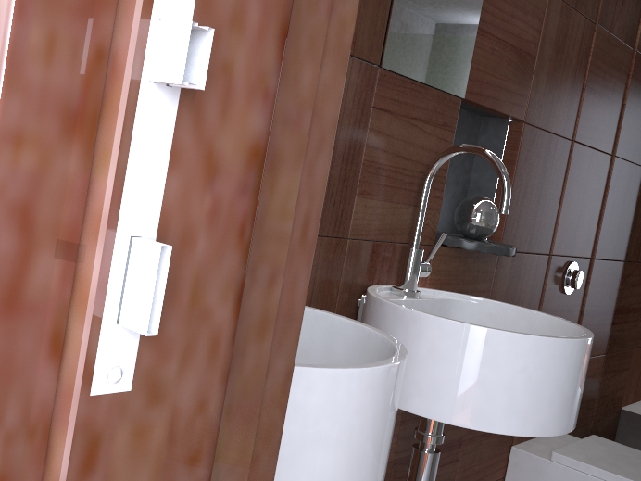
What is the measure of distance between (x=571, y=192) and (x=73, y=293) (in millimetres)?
2198

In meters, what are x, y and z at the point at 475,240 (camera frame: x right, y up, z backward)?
(0.35, 0.00, -1.84)

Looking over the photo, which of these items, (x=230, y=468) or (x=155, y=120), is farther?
(x=230, y=468)

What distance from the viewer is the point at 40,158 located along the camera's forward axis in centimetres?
22

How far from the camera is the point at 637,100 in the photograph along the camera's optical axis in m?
2.54

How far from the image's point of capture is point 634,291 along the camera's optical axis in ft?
8.92

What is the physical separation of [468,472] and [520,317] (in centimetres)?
62

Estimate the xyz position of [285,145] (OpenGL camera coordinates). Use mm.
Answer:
(-14, 38, -326)

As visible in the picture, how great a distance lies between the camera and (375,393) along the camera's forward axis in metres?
0.90

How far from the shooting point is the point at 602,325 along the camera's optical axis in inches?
106

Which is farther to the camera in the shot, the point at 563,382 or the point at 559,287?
the point at 559,287

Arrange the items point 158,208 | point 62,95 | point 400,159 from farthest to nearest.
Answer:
point 400,159 → point 158,208 → point 62,95

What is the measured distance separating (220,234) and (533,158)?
190 cm

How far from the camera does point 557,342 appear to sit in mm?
1336

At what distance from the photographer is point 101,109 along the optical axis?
0.23 metres

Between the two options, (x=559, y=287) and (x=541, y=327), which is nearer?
(x=541, y=327)

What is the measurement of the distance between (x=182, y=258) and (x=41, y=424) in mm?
63

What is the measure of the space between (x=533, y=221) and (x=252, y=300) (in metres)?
1.90

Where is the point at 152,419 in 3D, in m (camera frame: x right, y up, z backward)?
(-0.05, -0.06, -0.26)

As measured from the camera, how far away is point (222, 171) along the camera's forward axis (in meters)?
0.26

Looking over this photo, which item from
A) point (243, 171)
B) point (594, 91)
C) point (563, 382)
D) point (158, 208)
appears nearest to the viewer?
point (158, 208)

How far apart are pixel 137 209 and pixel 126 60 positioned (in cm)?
4

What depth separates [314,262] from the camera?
1449mm
